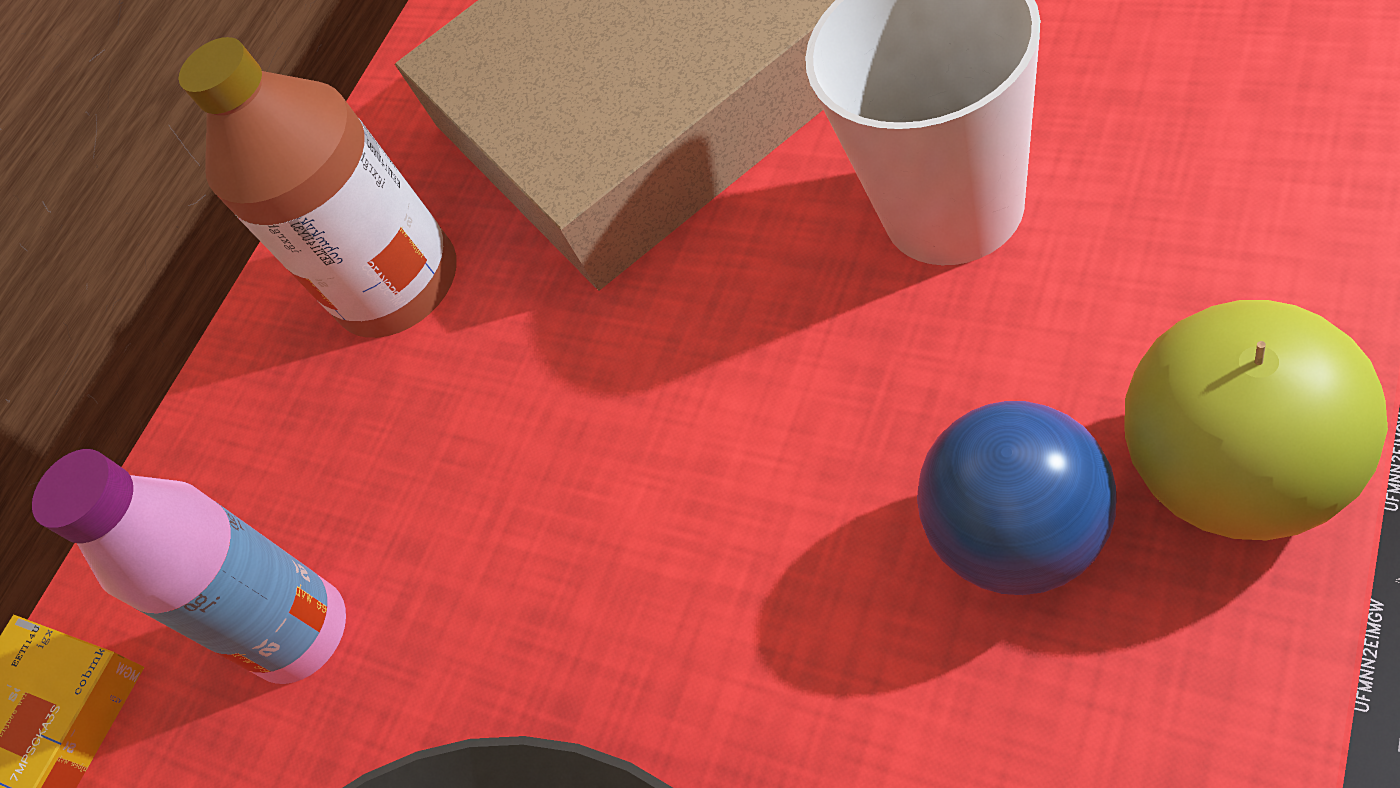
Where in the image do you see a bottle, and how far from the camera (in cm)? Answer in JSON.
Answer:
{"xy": [318, 192], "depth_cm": 53.4}

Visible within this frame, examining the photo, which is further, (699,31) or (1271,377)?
(699,31)

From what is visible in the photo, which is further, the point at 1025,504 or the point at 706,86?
the point at 706,86

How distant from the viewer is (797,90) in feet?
1.921

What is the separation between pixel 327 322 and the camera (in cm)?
63.1

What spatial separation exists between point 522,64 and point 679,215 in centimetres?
11.2

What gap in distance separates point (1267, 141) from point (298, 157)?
407mm

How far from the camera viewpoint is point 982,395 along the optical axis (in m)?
0.501

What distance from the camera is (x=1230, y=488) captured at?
395 mm

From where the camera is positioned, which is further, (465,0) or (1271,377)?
(465,0)

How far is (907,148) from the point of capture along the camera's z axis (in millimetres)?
461

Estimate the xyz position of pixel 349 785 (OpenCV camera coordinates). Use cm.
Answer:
(-12.5, 14.0, 44.5)

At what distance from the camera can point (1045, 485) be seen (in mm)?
405

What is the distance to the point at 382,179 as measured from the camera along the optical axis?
1.846 ft

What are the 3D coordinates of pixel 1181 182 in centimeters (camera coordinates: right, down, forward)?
(20.3, -8.9, 52.5)

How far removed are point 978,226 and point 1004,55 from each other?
6.9cm

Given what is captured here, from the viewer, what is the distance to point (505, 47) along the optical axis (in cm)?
62.4

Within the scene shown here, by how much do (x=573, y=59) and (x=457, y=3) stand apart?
6.64 inches
